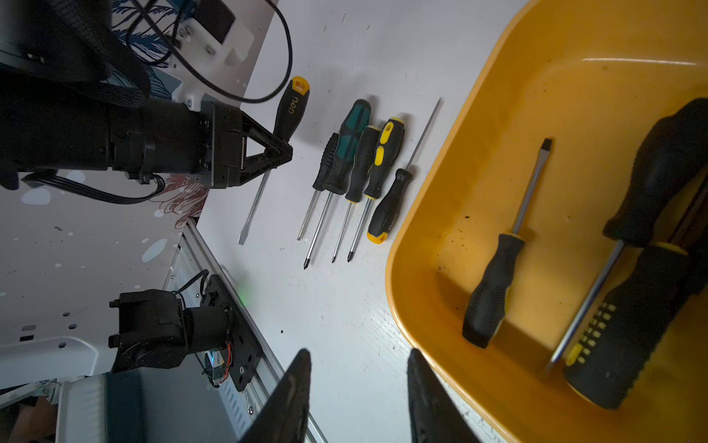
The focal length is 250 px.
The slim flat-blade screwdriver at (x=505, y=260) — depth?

About 7.1 inches.

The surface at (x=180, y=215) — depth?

About 22.5 inches.

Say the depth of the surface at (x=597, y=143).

About 6.9 inches.

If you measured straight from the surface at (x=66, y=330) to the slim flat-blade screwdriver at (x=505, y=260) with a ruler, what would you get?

About 16.6 inches.

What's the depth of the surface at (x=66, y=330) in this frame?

About 10.1 inches.

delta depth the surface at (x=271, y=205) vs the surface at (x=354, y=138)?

About 4.7 inches.

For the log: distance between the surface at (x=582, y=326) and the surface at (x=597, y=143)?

About 4.7 inches.

